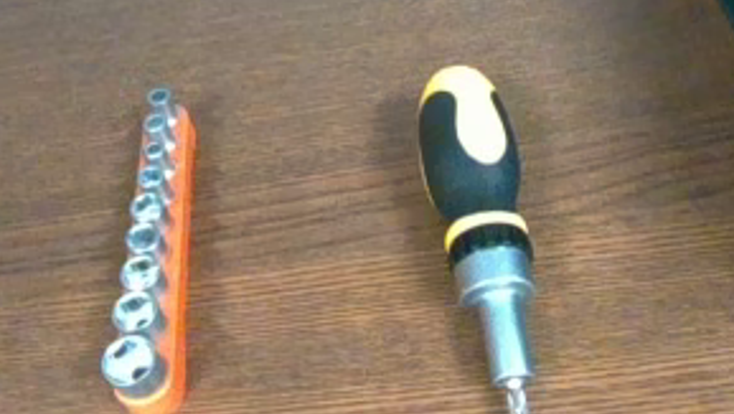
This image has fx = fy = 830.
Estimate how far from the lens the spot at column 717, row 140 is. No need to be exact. 28 cm
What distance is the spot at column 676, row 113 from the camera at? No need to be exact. 29 cm
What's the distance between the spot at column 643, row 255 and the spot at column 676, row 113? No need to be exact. 6 cm
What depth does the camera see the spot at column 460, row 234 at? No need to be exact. 24 cm
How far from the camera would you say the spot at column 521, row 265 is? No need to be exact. 23 cm
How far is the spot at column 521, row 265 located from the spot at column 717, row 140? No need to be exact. 9 cm
